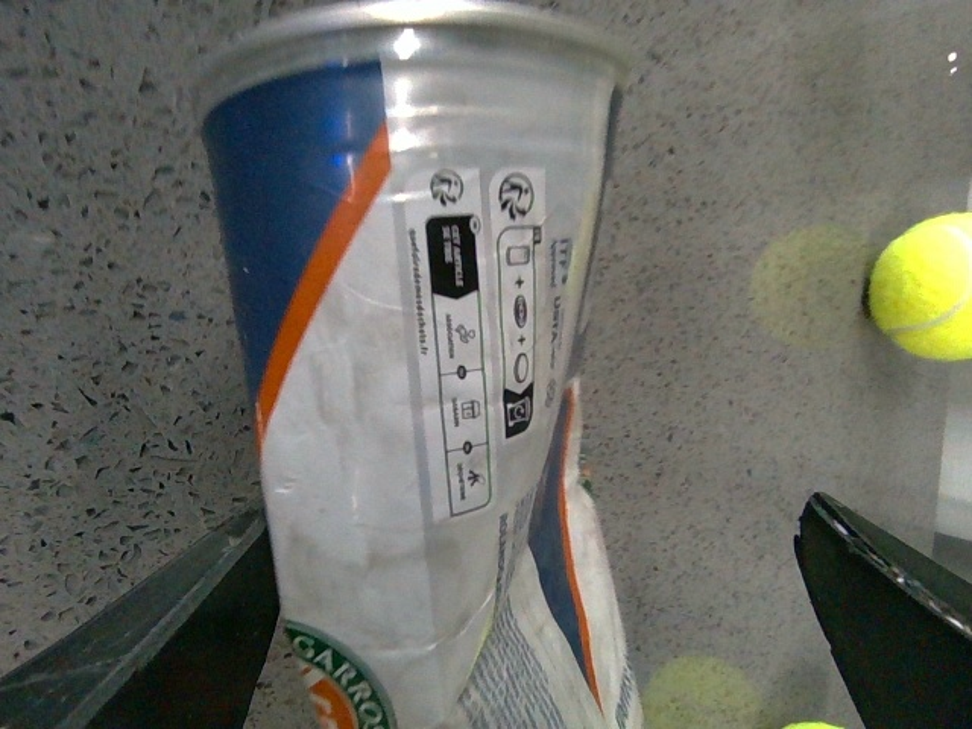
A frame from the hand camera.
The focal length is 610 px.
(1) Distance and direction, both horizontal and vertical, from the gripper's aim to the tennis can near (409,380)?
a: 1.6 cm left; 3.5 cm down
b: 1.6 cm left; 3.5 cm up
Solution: b
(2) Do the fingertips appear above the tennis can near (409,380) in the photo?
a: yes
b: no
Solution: b
